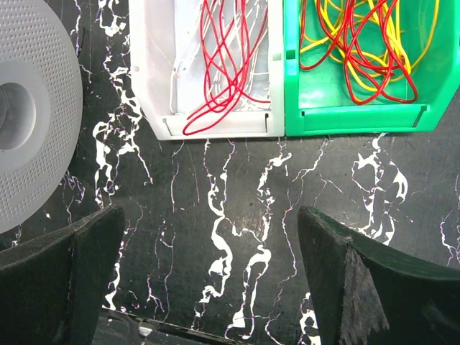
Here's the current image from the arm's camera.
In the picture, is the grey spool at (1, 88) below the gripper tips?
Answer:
No.
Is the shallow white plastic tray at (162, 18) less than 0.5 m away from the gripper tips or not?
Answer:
Yes.
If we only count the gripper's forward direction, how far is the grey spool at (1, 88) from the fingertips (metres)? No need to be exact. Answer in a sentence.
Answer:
The gripper's remaining advance to be level with the grey spool at (1, 88) is 0.15 m.
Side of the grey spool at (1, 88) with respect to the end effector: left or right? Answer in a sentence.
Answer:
In the photo, the grey spool at (1, 88) is found to the left of the gripper.
